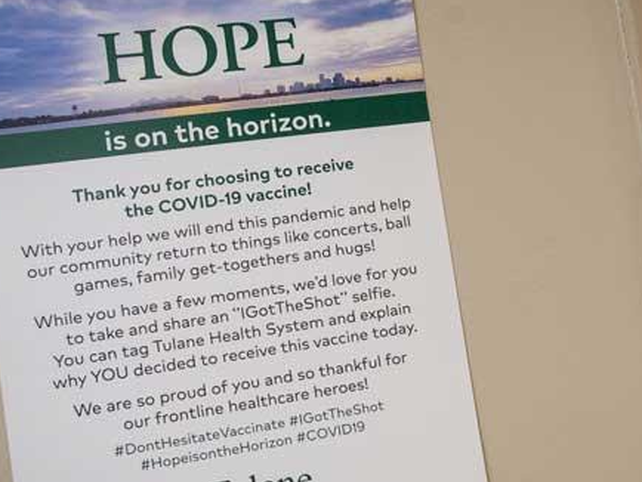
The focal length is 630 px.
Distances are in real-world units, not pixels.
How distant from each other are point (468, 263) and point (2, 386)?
26.5 inches

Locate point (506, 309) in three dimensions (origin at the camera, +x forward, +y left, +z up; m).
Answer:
(0.94, -0.29, -0.11)

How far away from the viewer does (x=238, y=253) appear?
948mm

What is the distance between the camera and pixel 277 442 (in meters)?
0.92

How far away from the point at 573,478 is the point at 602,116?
0.57m

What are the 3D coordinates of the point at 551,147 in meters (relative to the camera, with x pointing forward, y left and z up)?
(0.96, -0.37, 0.15)

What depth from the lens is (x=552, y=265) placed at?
94 centimetres

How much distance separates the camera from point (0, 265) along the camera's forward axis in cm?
96

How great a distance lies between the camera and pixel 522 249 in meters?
0.95

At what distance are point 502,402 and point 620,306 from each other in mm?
242

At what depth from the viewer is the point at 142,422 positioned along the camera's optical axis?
0.93 m

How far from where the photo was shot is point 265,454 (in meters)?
0.92

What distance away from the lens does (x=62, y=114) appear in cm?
98

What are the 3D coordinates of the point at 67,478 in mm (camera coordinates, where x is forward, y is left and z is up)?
(924, 339, -326)

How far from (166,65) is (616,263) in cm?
74

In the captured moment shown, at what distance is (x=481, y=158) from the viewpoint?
38.0 inches

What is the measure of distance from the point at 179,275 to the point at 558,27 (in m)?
0.70

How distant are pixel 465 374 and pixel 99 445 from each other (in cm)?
52
